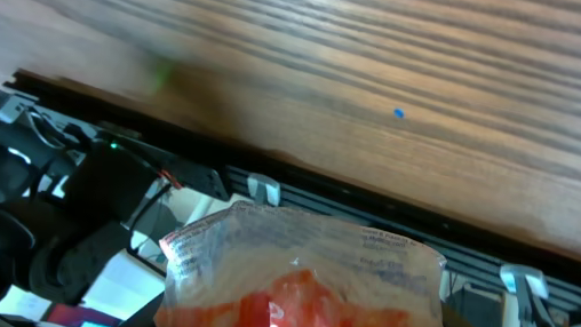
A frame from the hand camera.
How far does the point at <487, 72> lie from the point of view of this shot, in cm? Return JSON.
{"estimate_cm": 15.9}
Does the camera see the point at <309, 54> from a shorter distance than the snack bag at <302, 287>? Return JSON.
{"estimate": false}
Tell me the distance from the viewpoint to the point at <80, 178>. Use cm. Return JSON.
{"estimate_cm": 31.1}
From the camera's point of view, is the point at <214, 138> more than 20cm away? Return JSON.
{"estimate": true}
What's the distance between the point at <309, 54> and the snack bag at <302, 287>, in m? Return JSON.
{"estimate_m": 0.148}
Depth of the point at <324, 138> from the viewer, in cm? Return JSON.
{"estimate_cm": 25.5}
